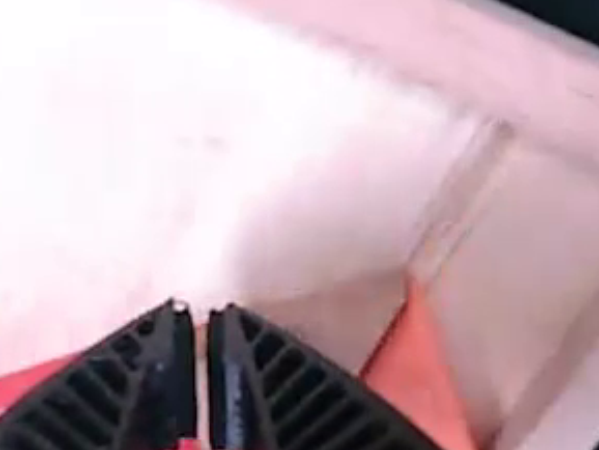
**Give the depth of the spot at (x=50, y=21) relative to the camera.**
11.6 centimeters or so.

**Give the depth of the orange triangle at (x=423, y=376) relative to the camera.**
13.5 centimeters or so.

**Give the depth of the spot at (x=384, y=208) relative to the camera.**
13.0 centimeters or so.

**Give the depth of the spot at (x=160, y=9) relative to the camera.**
11.5 centimeters or so.

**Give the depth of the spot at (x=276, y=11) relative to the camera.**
11.3 centimeters or so.

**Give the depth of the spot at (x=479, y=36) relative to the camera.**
11.3 centimeters or so.

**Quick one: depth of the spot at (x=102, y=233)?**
13.1 centimeters.

